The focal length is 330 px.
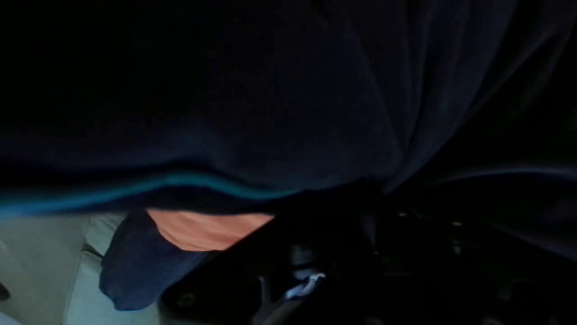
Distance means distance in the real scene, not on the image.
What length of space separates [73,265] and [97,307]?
1.208 meters

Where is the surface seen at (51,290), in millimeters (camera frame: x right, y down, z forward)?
(-1706, 908, 2362)

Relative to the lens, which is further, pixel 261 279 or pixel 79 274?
pixel 79 274

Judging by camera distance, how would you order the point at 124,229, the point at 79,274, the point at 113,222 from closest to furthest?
the point at 124,229, the point at 113,222, the point at 79,274

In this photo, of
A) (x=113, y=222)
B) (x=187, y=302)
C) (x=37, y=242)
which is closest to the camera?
(x=187, y=302)

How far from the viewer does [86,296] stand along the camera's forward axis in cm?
107.4

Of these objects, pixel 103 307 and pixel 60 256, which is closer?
pixel 103 307

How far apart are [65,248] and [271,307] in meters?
2.329

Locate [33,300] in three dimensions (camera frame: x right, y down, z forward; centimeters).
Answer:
(-198.4, 105.3, 255.1)

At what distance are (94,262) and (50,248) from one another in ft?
4.581

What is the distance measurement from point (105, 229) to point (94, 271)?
0.215 m

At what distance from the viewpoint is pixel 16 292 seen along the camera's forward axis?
2564 mm

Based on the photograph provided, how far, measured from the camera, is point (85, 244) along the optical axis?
0.958 metres

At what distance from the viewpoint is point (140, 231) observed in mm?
595

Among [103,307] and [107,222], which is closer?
[107,222]

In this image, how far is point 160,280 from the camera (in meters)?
0.647

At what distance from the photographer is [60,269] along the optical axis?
7.009 ft

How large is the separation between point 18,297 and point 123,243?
2.823 metres

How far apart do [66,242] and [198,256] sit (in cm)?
174.8

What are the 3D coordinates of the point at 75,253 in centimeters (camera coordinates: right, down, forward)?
(-127.4, 53.0, 196.3)

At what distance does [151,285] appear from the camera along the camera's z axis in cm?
65.6

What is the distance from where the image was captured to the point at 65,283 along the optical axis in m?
2.234

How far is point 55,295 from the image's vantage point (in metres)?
2.400
